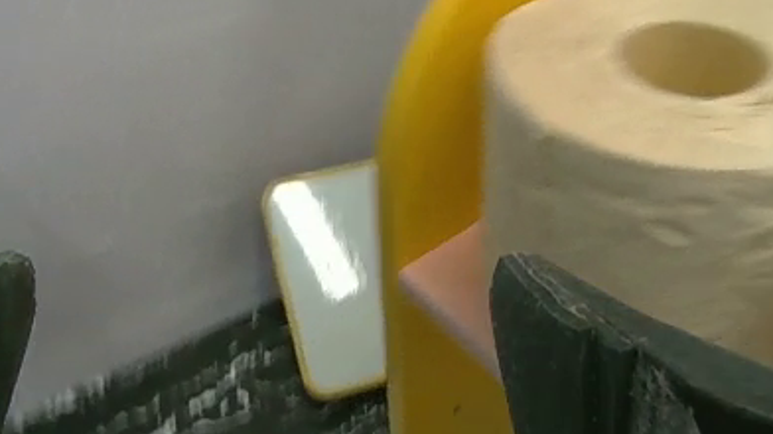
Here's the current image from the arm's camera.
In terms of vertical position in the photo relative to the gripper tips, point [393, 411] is further down.
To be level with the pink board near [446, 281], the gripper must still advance 8.6 cm.
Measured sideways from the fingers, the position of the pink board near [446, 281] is 6.7 cm right.
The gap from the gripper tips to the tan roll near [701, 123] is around 12.5 cm.
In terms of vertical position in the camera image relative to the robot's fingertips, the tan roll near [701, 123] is further up.
